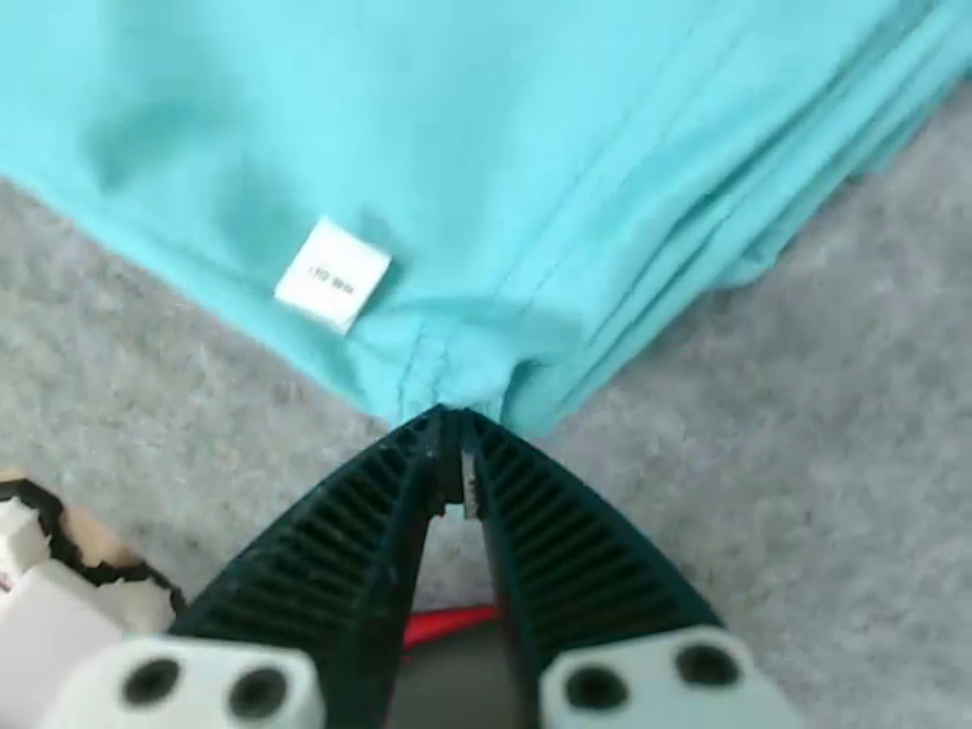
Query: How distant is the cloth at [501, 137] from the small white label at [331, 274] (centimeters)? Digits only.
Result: 4.8
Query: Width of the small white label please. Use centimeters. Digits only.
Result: 1.9
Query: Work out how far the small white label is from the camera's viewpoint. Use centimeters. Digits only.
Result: 15.2
